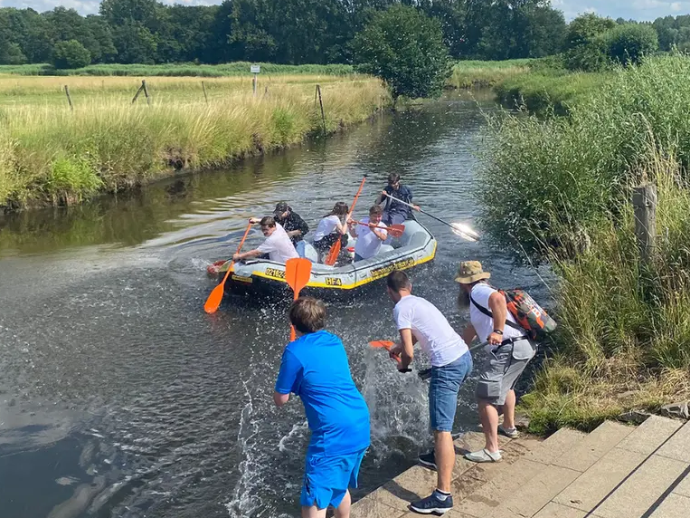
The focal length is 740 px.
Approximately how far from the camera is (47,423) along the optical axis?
7378 mm

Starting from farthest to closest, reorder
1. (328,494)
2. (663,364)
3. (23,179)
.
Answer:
(23,179)
(663,364)
(328,494)

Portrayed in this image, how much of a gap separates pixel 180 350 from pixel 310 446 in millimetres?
5107

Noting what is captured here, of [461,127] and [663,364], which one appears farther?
[461,127]

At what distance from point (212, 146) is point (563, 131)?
13.1 meters

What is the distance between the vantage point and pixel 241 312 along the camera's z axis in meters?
10.5

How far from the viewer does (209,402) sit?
7691mm

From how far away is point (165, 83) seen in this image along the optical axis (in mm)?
42712

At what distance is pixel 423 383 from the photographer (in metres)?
7.79

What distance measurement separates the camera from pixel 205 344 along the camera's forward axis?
9.29 meters

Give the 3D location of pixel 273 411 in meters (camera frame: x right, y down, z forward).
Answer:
(-0.72, 1.55, 7.48)

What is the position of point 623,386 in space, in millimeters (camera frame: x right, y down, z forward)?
(2445, 1115, 6494)

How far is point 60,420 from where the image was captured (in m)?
7.43

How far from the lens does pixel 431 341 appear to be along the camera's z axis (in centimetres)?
525

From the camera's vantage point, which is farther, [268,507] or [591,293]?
[591,293]

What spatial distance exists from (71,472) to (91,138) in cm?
1326

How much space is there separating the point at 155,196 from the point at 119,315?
355 inches

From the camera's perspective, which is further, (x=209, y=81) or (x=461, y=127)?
(x=209, y=81)

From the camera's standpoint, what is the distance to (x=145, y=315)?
10.2 meters

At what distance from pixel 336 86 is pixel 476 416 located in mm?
30067

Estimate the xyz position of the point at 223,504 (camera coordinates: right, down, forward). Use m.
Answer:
(-0.98, 1.99, 5.96)

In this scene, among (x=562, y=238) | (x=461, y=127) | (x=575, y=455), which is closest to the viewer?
(x=575, y=455)

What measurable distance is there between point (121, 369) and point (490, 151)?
645 centimetres
